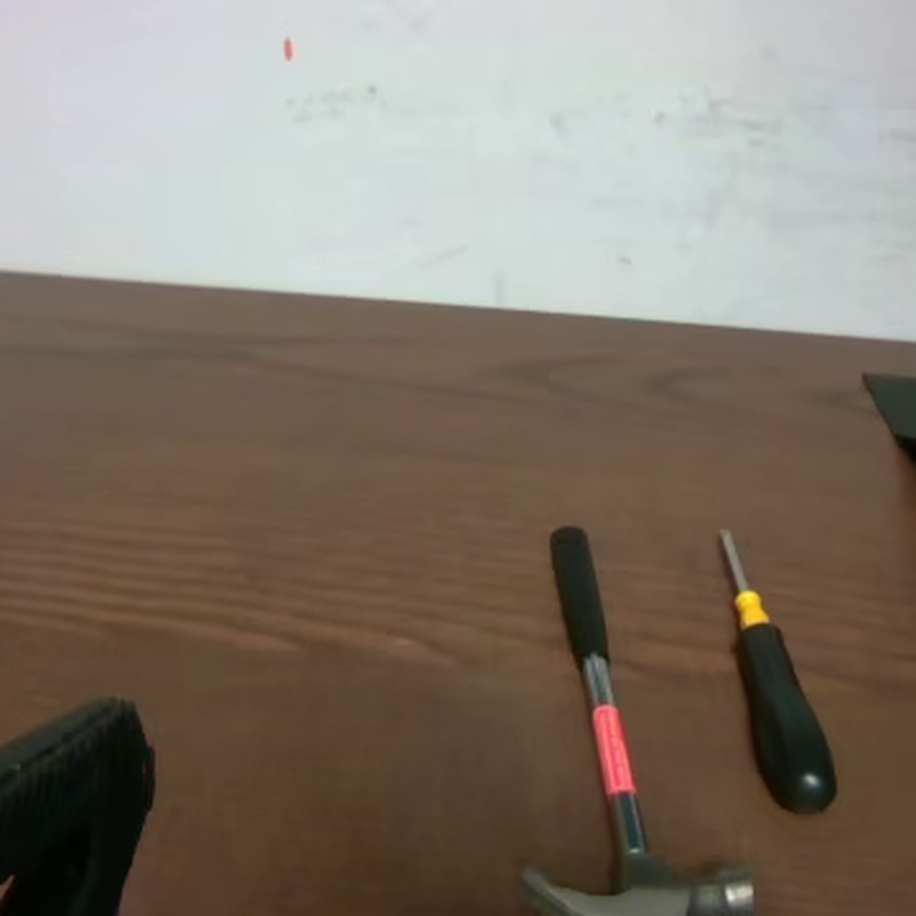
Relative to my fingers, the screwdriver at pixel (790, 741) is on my right.
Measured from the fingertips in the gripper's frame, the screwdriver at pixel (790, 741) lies 80 mm to the right, 137 mm down and 138 mm forward.
